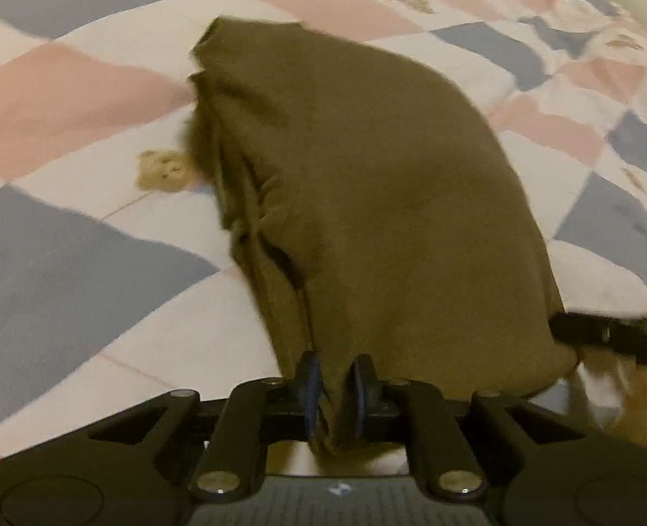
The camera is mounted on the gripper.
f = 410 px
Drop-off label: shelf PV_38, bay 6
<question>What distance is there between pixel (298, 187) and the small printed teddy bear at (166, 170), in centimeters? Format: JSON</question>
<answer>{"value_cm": 8.5}</answer>
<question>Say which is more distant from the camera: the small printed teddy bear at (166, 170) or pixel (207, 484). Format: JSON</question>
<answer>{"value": "small printed teddy bear at (166, 170)"}</answer>
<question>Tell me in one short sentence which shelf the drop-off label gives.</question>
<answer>The label gives shelf PV_38.</answer>
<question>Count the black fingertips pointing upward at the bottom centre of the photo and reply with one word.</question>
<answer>Two</answer>
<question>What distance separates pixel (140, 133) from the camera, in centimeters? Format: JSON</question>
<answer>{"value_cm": 21.7}</answer>
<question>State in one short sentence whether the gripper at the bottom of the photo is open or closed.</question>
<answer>The gripper is mostly closed, with a small gap between its tips.</answer>
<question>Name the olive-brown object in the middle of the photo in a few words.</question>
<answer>A folded piece of fabric</answer>
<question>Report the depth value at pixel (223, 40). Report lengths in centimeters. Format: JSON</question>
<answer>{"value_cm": 18.8}</answer>
